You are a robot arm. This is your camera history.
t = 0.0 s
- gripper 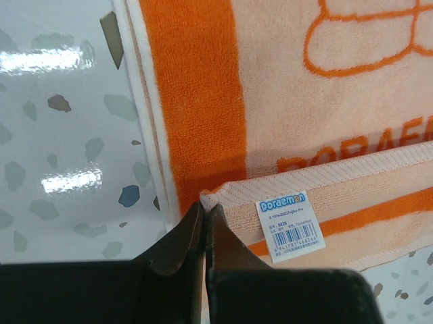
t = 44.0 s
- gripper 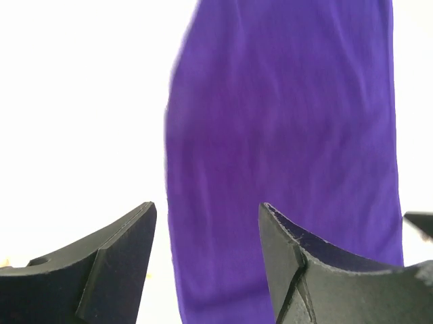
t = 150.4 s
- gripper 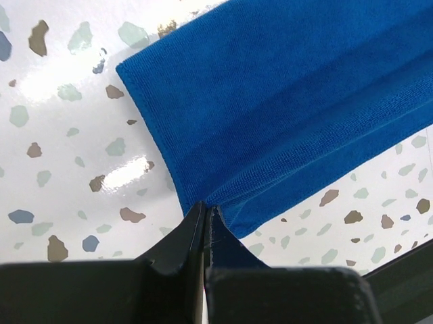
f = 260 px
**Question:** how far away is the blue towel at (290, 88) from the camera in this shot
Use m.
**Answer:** 0.180 metres

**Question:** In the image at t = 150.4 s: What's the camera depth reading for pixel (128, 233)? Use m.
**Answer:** 0.210 metres

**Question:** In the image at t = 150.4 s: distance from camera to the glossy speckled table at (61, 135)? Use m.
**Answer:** 0.174 metres

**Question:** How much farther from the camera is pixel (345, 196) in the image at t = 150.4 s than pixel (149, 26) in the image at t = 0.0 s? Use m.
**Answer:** 0.100 metres

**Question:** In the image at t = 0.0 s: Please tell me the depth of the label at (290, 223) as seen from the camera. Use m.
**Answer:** 0.156 metres

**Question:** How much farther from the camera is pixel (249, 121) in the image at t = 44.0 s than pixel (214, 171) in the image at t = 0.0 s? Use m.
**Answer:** 0.096 metres

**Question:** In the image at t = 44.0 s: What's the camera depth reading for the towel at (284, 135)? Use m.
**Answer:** 0.278 metres

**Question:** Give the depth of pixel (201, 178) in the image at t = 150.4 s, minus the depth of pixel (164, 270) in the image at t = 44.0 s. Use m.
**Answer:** -0.087 metres

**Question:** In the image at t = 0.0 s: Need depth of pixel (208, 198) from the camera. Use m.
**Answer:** 0.143 metres

